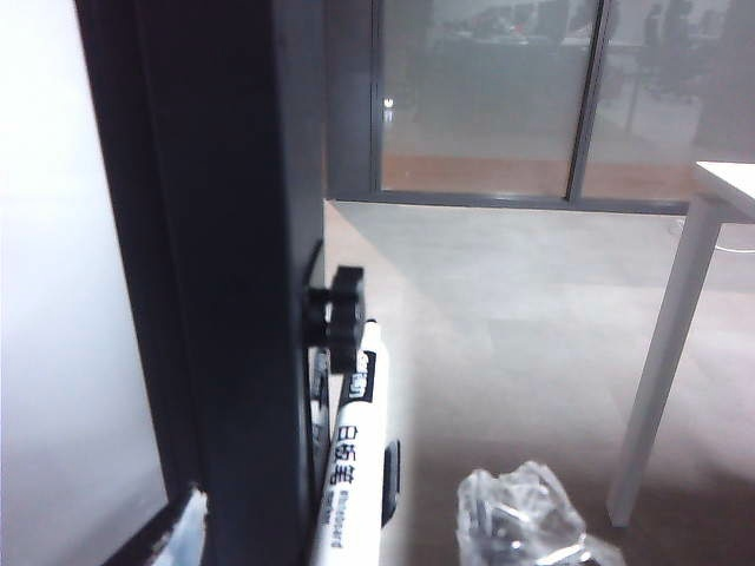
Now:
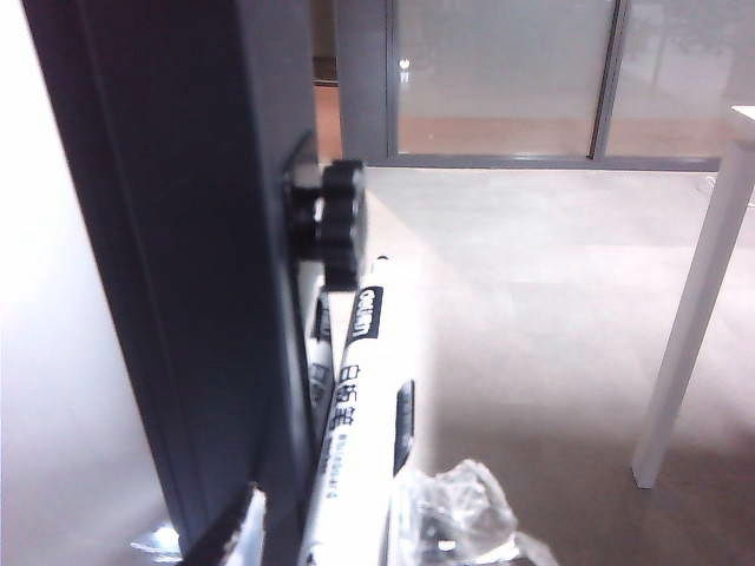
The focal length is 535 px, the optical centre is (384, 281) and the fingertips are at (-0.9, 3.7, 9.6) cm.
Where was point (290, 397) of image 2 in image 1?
[299, 457]
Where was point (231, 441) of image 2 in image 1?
[249, 495]
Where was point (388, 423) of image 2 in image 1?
[378, 480]
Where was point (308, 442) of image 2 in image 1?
[309, 493]
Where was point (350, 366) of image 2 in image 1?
[348, 426]
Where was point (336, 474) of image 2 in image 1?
[339, 526]
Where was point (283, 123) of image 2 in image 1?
[304, 234]
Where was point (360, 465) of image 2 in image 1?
[358, 518]
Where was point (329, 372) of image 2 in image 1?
[323, 428]
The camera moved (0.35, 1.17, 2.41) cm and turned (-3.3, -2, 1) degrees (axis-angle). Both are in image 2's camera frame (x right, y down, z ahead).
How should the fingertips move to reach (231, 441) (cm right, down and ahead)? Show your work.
Match in image 1: (249, 495)
Lens distortion: small
Without the rotation = (249, 495) rotated by (3.3, 2, -1) degrees = (275, 461)
Parallax in x = 275 − 231 = 44 px
Pixels from centre = 275 − 384 = -109 px
Depth = (focal length × move right − pixels from centre × move ahead) ÷ parallax = (535 × 0.35 − (-109) × 2.41) ÷ 44 = (187.25 − (-262.69)) ÷ 44 = 449.94 ÷ 44 = 10.2 cm
Right of the camera = (x − centre x) × depth ÷ focal length = (231 − 384) × 10.2 ÷ 535 = -2.9 cm
Down from the camera = (y − centre y) × depth ÷ focal length = (441 − 281) × 10.2 ÷ 535 = 3.1 cm
From the fingertips = (right, down, depth) − fingertips = (-2.9, 3.1, 10.2) − (-0.9, 3.7, 9.6) = (-2.0, -0.6, 0.6) cm
Between the fingers? maybe
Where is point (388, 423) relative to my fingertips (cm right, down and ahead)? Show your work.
Match in image 1: (378, 480)
Lens distortion: small, but there's too little parallax to triangulate reliably
Depth ≈ 11.6 cm
Right of the camera = (x − centre x) × depth ÷ focal length = (388 − 384) × 11.6 ÷ 535 = 0.1 cm
Down from the camera = (y − centre y) × depth ÷ focal length = (423 − 281) × 11.6 ÷ 535 = 3.1 cm
From the fingertips = (right, down, depth) − fingertips = (0.1, 3.1, 11.6) − (-0.9, 3.7, 9.6) = (1.0, -0.6, 2.0) cm
Between the fingers? no
